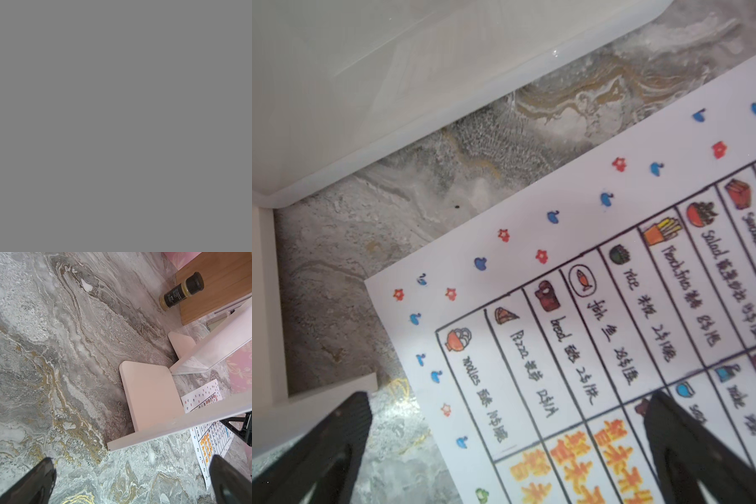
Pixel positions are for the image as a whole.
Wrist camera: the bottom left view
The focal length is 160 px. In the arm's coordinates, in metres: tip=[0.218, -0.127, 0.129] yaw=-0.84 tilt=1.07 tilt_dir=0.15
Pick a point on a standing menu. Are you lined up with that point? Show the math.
Standing menu: at (158, 430)
Going straight down, the gripper lands at: (56, 451)
Error right in the picture ≈ 0.056 m
Error up in the picture ≈ 0.019 m
Picture right, in the arm's axes = (cos(yaw), sin(yaw)) = (cos(-0.84), sin(-0.84)) = (0.667, -0.745)
Picture up, in the arm's axes = (-sin(yaw), cos(yaw)) = (0.745, 0.667)
Move = error right × picture right + error up × picture up = 0.056 × (0.667, -0.745) + 0.019 × (0.745, 0.667) = (0.052, -0.029) m
New position = tip + move = (0.218, -0.127) + (0.052, -0.029) = (0.270, -0.156) m
Length of the move = √(0.052² + (-0.029)²) = 0.060 m
Lined up (within 0.02 m)? 0.060 ≥ 0.02, so no
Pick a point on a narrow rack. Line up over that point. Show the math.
Narrow rack: at (148, 396)
Going straight down, the gripper lands at: (56, 451)
Error right in the picture ≈ 0.142 m
Error up in the picture ≈ 0.076 m
Picture right, in the arm's axes = (cos(yaw), sin(yaw)) = (cos(-0.84), sin(-0.84)) = (0.667, -0.745)
Picture up, in the arm's axes = (-sin(yaw), cos(yaw)) = (0.745, 0.667)
Move = error right × picture right + error up × picture up = 0.142 × (0.667, -0.745) + 0.076 × (0.745, 0.667) = (0.151, -0.055) m
New position = tip + move = (0.218, -0.127) + (0.151, -0.055) = (0.369, -0.182) m
Length of the move = √(0.151² + (-0.055)²) = 0.161 m
Lined up before moving (within 0.02 m)? 0.161 ≥ 0.02, so no
